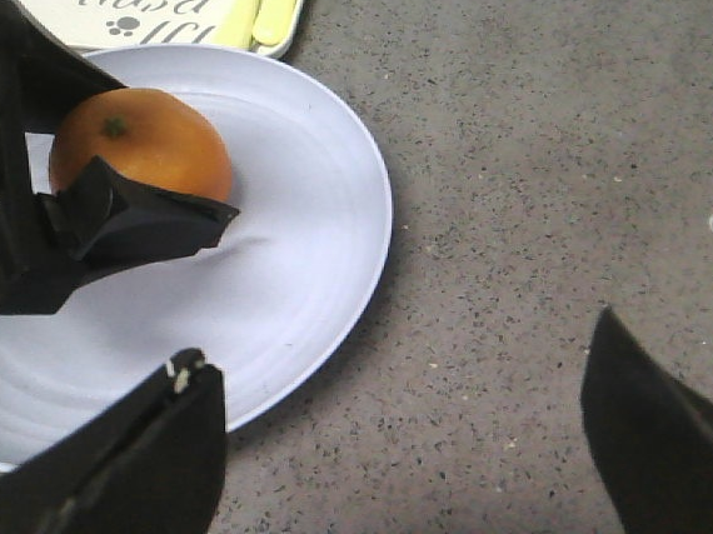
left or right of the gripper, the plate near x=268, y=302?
Left.

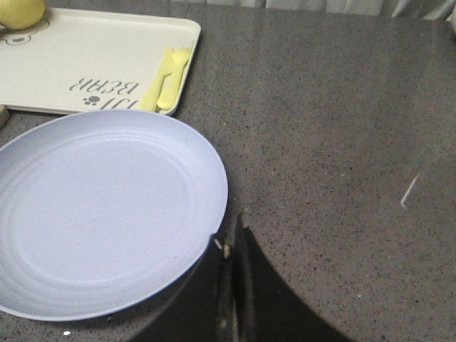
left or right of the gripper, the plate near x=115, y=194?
Left.

